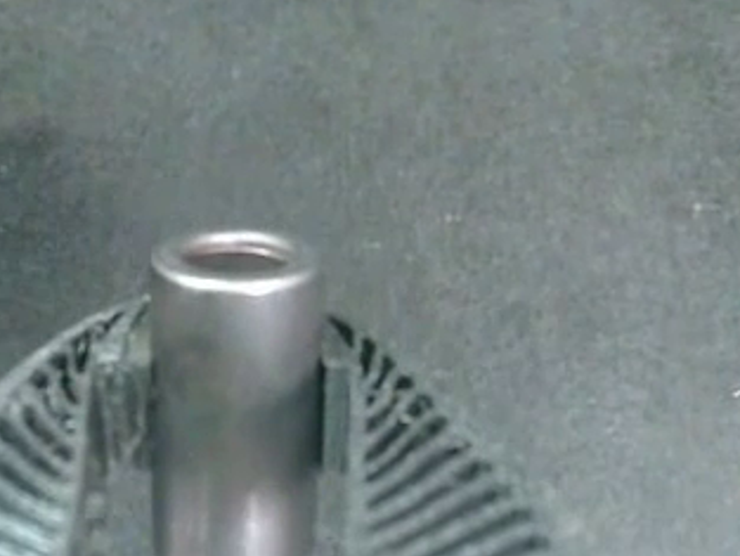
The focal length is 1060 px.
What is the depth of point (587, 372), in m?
0.20
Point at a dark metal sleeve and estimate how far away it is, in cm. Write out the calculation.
Pixel: (230, 417)
Edges: (150, 411), (320, 411)
Span in pixels = 320 - 150 = 170 px
Actual span ≈ 1.9 cm
Depth = focal length * actual span / span in pixels = 1060 * 1.9 / 170 = 11.8 cm
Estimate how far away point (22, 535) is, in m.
0.09
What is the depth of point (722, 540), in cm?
19.3
